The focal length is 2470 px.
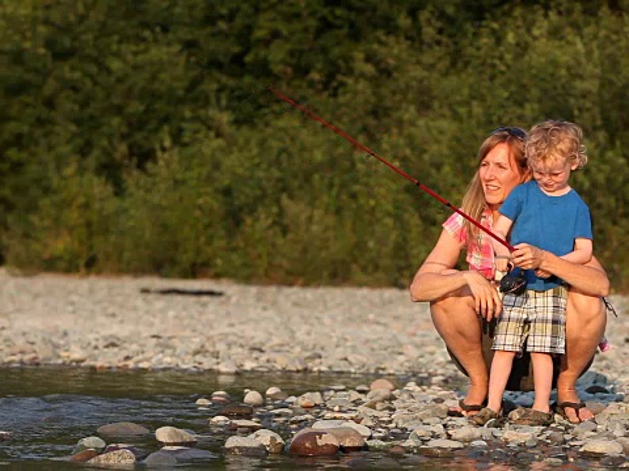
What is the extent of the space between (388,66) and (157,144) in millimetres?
3043

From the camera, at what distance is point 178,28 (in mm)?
32127

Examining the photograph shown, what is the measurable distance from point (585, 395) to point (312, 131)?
57.2ft

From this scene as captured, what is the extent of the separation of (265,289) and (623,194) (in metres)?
3.95

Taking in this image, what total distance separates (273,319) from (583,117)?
618 cm

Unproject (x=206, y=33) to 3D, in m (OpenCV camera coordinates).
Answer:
(-1.41, -2.64, 32.31)

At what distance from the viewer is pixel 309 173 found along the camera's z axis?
28.6 meters

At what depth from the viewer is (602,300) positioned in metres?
10.2

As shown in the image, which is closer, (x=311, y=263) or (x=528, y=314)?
(x=528, y=314)

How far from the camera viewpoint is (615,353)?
15.8 m

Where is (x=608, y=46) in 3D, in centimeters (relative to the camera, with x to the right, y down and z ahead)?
(315, -203, 2649)

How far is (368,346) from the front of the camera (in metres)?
16.8

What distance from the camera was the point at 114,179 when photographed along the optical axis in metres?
32.3

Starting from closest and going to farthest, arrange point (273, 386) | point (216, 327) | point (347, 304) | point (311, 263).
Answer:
point (273, 386)
point (216, 327)
point (347, 304)
point (311, 263)

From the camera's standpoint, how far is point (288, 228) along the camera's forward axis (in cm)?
2767

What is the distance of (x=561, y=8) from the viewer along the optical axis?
29792mm

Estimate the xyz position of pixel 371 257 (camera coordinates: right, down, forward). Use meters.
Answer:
(0.61, 0.23, 26.36)

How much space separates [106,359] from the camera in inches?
606

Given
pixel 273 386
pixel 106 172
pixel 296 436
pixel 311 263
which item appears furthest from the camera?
pixel 106 172

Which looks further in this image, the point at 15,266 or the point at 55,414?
the point at 15,266

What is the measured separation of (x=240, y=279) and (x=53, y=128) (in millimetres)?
5685

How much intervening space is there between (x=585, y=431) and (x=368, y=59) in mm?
22675

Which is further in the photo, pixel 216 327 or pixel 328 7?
pixel 328 7
